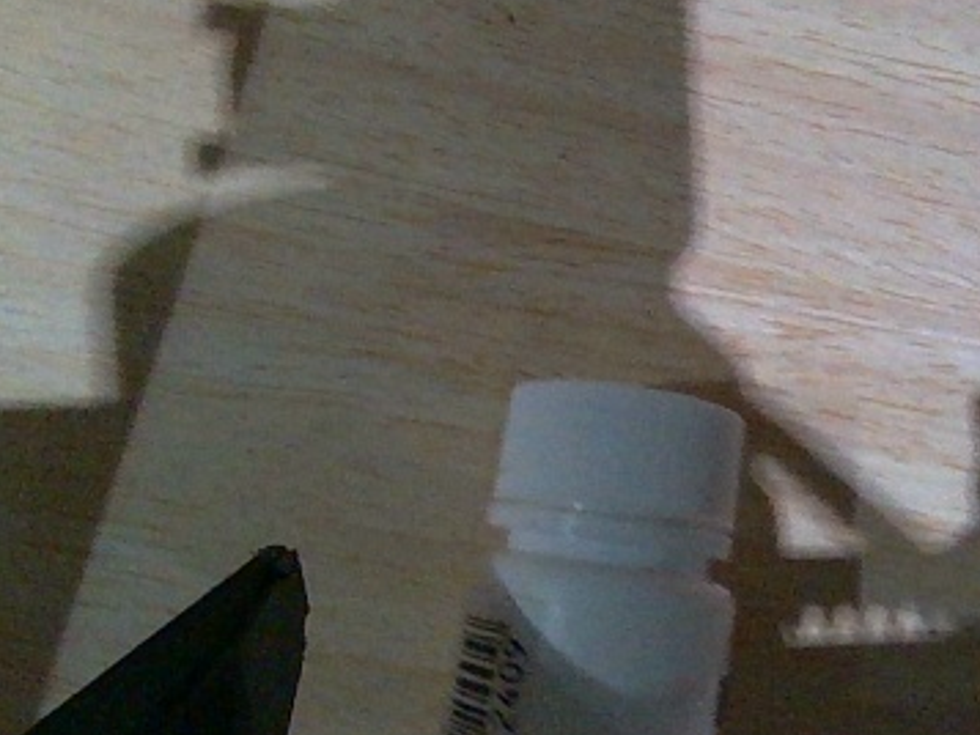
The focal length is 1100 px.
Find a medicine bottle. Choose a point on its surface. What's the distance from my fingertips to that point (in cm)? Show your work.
Where the fingertips would meet: at (740, 590), depth ≈ 10.0 cm
Medicine bottle: at (580, 719), depth ≈ 9.5 cm
Forward = object depth - fingertip depth = 9.5 - 10.0 = -0.5 cm
Right of the fingertips ≈ -1.4 cm
Down from the fingertips ≈ 1.0 cm
Distance = √(forward² + right² + down²) = √((-0.5)² + (-1.4)² + 1.0²) = 1.8 cm
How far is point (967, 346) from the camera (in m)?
0.14
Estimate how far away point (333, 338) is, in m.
0.14
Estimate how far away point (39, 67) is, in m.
0.15
